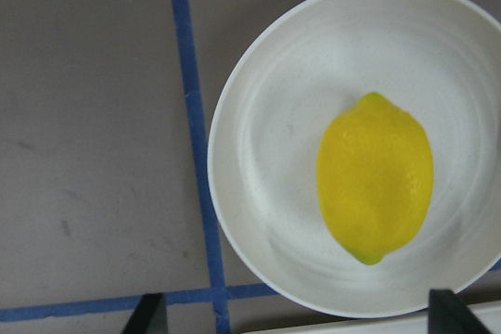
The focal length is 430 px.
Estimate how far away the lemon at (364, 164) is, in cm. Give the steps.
True size ≈ 7.2 cm
Edges: (331, 122), (417, 232)
Apparent size = sqrt((417 - 331)^2 + (232 - 122)^2) = 140 px
Distance from the camera = focal length * true size / apparent size = 430 * 7.2 / 140 = 22.1 cm
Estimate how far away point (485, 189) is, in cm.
27.5
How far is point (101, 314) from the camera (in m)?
0.29
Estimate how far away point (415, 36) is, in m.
0.26
